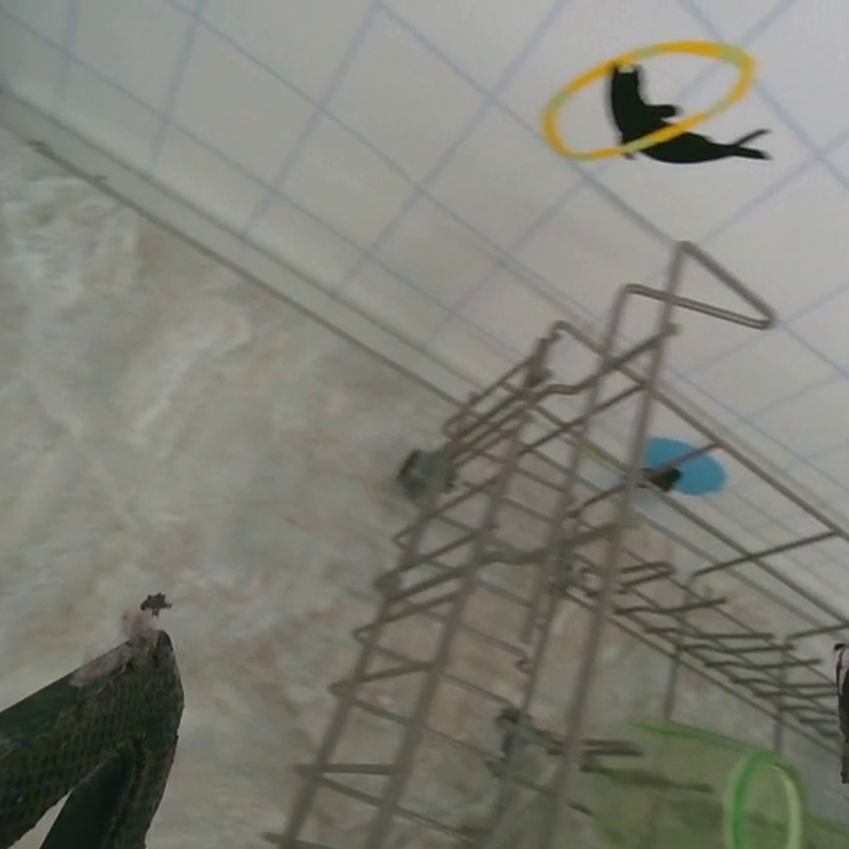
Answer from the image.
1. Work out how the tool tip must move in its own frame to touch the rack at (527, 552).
1.4 centimeters right, then 22.4 centimeters down, then 31.6 centimeters forward
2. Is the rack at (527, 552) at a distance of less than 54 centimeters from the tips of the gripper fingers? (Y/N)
Y
